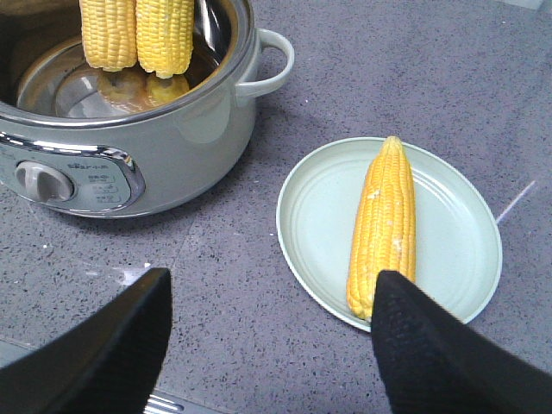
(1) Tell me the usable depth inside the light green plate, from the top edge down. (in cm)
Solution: about 2 centimetres
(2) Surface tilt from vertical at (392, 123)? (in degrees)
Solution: about 90°
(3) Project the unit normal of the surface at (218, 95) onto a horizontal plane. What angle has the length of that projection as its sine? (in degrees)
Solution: about 83°
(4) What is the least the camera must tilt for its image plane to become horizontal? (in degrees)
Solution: about 32°
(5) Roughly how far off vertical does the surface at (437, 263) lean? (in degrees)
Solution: about 79°
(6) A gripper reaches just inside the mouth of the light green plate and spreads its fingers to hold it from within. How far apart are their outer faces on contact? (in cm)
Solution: about 18 centimetres
